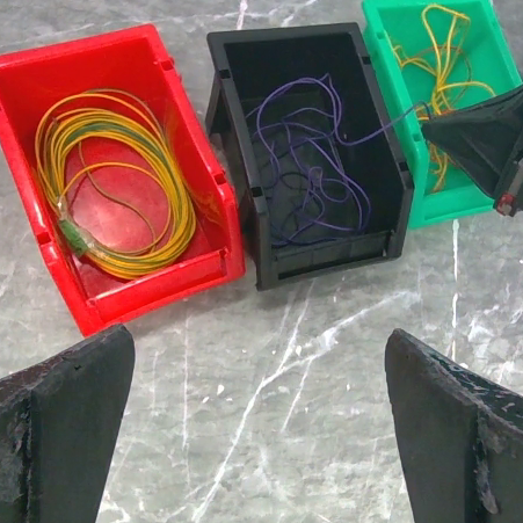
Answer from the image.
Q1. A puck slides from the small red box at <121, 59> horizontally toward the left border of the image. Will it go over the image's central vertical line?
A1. no

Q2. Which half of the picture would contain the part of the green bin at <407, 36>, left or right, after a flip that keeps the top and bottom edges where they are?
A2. left

